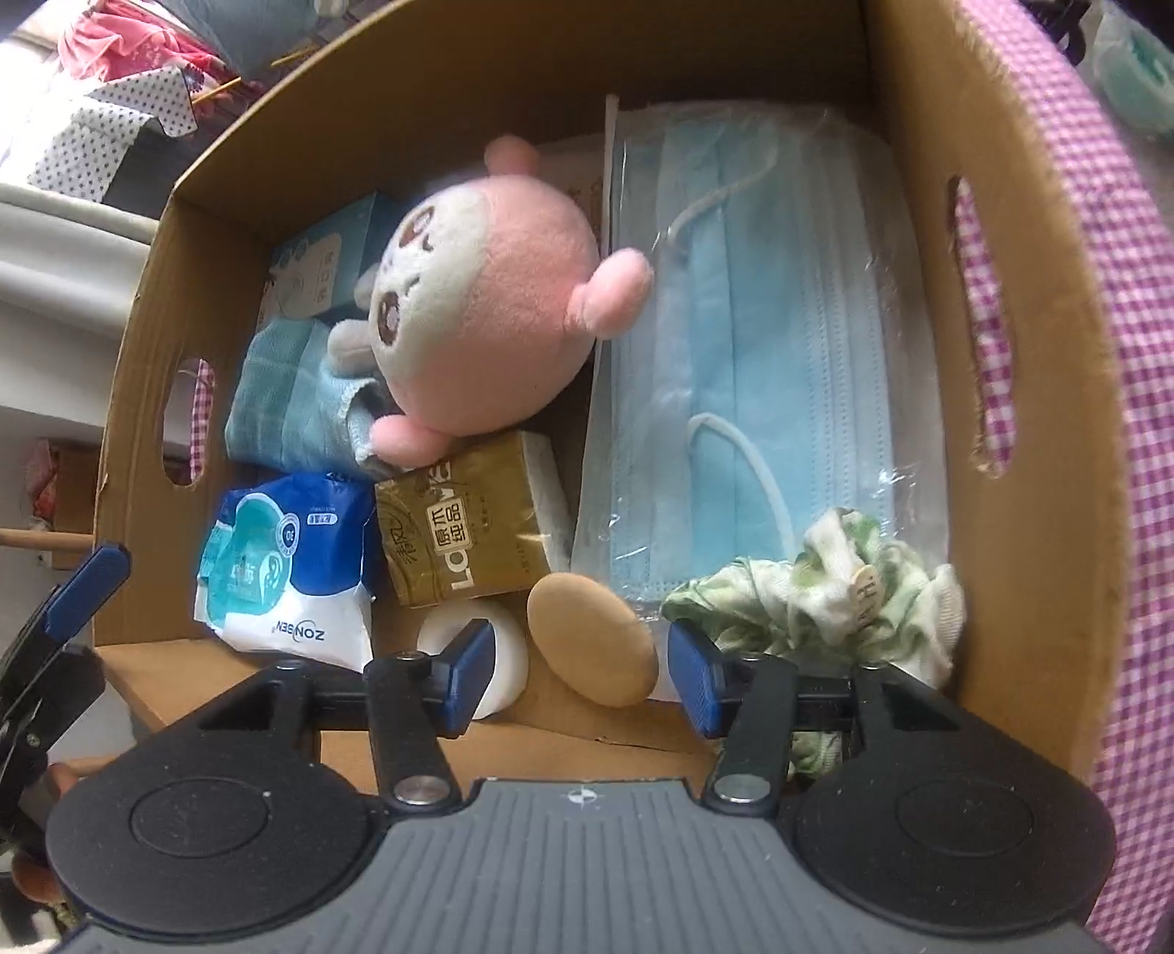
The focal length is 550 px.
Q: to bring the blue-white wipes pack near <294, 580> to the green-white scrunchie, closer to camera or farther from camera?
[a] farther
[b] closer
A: [b]
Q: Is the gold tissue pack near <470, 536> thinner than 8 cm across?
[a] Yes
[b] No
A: [a]
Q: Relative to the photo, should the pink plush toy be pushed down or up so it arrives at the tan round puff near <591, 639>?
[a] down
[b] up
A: [a]
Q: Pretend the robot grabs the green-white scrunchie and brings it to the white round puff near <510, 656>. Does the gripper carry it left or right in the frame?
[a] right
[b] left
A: [b]
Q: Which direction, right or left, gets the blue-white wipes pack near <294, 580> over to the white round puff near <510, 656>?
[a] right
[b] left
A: [a]
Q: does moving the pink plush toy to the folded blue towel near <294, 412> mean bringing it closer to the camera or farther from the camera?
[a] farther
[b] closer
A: [a]
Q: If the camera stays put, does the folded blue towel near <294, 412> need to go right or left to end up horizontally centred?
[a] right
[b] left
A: [a]
